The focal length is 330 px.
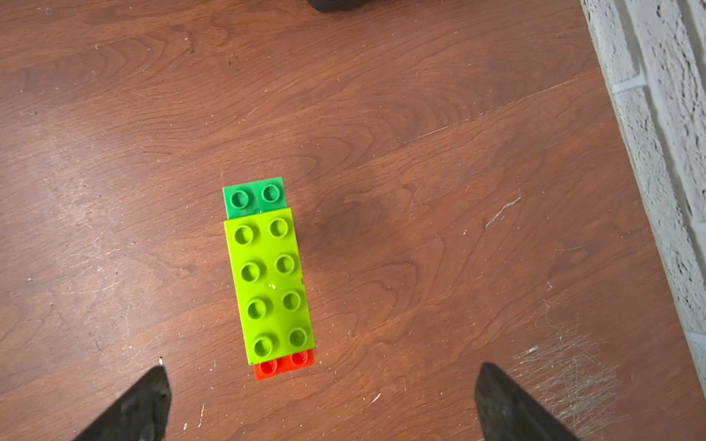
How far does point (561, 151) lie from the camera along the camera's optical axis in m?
0.388

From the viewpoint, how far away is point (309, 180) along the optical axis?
30.5cm

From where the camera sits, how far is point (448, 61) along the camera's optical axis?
34.2 cm

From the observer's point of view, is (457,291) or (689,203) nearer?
(457,291)

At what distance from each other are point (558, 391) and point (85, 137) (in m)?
0.530

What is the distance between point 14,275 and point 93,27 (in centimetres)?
20.1

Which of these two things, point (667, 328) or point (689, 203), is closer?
point (689, 203)

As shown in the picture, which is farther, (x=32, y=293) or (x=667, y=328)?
(x=667, y=328)

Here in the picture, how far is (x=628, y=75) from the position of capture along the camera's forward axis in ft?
1.277

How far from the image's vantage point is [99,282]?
0.259 m

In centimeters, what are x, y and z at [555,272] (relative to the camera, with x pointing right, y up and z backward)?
(22.3, -5.3, -38.9)

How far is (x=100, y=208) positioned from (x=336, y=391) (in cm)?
26.1

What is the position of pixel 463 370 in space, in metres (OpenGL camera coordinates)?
(0.111, -0.144, -0.359)

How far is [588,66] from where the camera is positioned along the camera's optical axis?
396 mm

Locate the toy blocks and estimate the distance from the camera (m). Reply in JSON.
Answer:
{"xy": [273, 286], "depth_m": 0.150}

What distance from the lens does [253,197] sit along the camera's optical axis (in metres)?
0.164

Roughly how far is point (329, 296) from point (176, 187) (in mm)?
168

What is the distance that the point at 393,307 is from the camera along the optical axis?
1.096 feet
